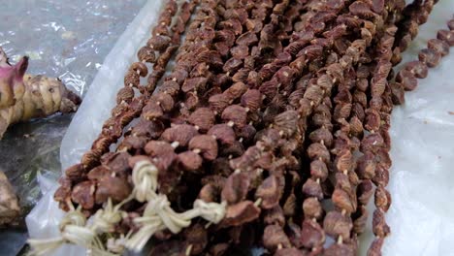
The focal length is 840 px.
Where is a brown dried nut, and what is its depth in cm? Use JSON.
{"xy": [241, 213], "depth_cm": 46.7}
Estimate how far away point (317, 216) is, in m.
0.514
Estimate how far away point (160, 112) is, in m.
0.550
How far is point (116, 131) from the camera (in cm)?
57.9
